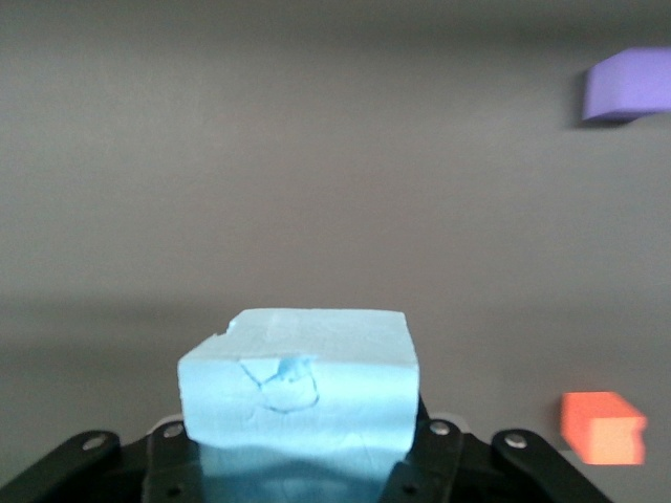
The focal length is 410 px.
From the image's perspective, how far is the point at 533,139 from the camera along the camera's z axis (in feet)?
1.61

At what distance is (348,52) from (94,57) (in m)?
0.32

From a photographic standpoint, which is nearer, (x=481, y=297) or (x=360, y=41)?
(x=360, y=41)

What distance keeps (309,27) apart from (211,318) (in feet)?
1.27

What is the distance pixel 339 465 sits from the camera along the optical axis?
0.12 meters

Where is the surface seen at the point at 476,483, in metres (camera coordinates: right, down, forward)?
(0.035, 0.058, 0.102)

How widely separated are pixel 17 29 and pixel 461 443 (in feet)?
2.19

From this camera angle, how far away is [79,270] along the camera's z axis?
544 mm

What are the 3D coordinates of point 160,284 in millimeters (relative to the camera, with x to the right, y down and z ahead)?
(-238, 42, 542)

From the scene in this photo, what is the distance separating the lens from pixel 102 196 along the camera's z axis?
20.75 inches

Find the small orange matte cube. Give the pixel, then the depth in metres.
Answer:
(602,425), 0.482 metres

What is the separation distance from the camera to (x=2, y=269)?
1.802ft

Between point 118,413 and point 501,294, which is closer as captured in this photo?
point 501,294

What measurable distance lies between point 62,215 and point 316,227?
339 millimetres

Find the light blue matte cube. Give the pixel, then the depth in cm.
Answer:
(300, 379), 11.6 cm

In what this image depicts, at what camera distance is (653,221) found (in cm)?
49.9

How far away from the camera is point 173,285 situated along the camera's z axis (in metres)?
0.54

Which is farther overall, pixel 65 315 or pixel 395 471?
pixel 65 315

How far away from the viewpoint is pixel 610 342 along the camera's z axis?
1.722 feet
